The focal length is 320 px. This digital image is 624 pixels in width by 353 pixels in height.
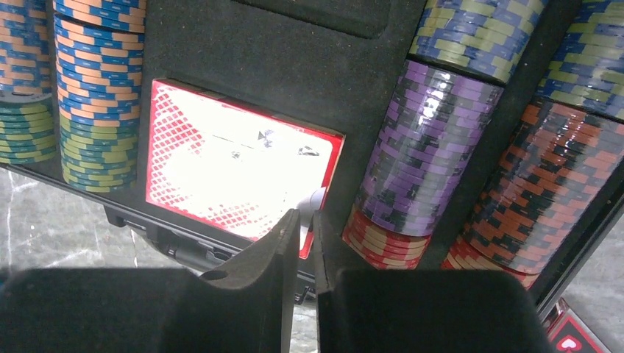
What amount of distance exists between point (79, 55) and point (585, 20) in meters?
0.196

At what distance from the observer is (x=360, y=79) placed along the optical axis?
133mm

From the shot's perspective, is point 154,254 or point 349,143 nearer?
point 349,143

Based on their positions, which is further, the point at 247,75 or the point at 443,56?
the point at 247,75

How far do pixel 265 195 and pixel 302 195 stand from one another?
1.8 cm

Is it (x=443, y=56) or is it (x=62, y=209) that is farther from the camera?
(x=62, y=209)

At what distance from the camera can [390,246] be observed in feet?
0.457

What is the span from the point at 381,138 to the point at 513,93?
54 millimetres

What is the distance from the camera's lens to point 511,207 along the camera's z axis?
0.128 metres

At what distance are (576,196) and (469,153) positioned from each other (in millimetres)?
42

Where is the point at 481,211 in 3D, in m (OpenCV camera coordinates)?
(0.072, 0.016, 0.139)

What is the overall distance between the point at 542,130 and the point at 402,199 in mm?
58

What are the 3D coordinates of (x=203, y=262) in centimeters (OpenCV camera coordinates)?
(-8.0, 6.2, 22.4)

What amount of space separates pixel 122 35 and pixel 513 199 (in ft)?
0.587

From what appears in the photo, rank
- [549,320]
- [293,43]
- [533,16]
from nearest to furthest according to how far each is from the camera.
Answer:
[533,16] < [293,43] < [549,320]

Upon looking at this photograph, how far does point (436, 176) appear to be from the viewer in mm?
126

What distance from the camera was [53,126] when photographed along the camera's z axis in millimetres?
171

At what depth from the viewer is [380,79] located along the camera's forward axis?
0.132m

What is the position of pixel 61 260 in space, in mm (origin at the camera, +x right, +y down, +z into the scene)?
(-233, 78, 287)

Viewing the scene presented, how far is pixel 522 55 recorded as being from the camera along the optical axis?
0.120 metres

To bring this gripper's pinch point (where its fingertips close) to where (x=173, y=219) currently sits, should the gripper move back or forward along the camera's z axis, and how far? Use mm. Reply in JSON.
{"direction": "forward", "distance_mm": 29}

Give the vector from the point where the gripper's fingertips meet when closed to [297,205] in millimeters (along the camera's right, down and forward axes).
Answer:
(-4, -4, 0)

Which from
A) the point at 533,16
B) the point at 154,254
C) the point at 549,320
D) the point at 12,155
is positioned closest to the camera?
the point at 533,16

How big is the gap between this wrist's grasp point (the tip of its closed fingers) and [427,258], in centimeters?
6.5

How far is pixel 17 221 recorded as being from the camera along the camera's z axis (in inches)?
11.04

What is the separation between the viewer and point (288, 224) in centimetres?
12.0

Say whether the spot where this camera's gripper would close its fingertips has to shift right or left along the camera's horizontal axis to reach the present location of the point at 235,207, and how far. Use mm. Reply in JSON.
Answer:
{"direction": "left", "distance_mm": 34}
